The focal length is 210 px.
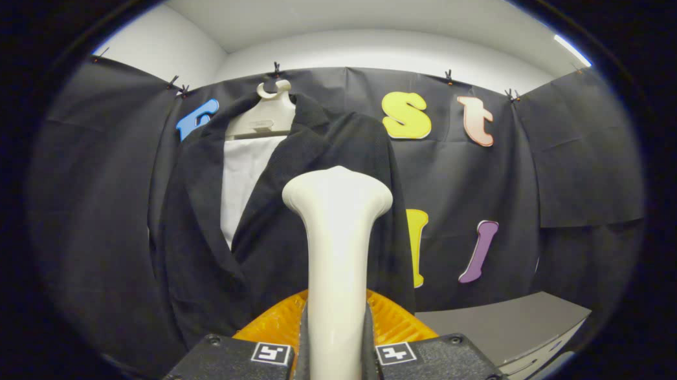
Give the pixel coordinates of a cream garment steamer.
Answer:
(337,255)

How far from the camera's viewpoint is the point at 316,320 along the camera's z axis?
8.7 cm

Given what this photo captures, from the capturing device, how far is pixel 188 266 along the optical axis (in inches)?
9.09

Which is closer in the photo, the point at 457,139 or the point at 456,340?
the point at 456,340

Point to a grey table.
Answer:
(502, 326)

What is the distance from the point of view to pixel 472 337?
0.818 ft

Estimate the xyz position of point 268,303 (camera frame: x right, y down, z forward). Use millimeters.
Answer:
(-92, 166, 220)

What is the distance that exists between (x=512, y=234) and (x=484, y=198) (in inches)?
10.19

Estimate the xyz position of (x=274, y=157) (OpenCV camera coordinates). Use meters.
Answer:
(-0.084, -0.051, 0.266)

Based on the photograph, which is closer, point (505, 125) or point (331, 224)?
point (331, 224)

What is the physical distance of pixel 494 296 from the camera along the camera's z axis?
0.613 meters

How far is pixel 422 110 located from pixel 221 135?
0.736 meters

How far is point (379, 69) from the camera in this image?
31.11 inches

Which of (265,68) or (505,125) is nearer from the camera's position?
(505,125)

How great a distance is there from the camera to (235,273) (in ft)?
0.733

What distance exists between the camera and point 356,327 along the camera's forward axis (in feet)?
0.272

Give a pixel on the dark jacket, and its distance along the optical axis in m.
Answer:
(281, 230), 0.251 m

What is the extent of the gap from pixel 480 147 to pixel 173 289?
3.455ft

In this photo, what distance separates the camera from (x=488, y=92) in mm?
727

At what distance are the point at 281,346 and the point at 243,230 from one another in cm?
22.0

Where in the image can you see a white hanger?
(265,117)
